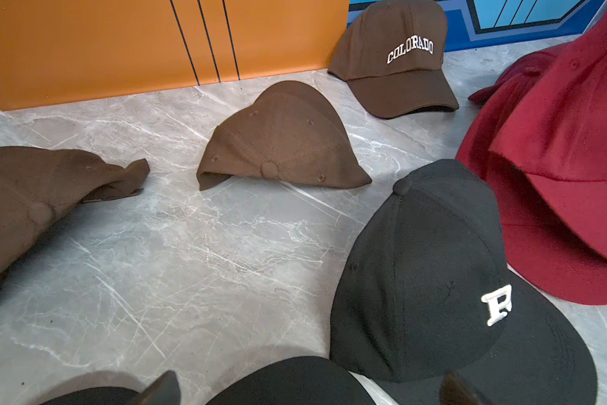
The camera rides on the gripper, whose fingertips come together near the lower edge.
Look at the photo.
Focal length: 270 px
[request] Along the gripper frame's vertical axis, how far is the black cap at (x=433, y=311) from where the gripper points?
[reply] It's 4.6 centimetres down.
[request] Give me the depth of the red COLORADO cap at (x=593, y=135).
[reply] Roughly 21.8 centimetres.
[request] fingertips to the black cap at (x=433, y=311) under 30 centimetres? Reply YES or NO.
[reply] YES
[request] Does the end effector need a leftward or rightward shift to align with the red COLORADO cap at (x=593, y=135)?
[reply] The red COLORADO cap at (x=593, y=135)? right.
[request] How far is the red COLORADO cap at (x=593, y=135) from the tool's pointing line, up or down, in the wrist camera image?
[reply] 5.6 centimetres up relative to the gripper axis.
